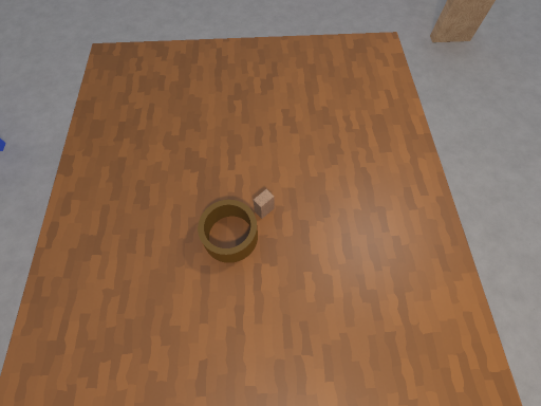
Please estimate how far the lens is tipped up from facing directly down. 26°.
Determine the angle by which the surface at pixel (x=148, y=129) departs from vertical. 90°.
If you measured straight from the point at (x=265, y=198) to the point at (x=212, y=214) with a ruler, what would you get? 9 centimeters.
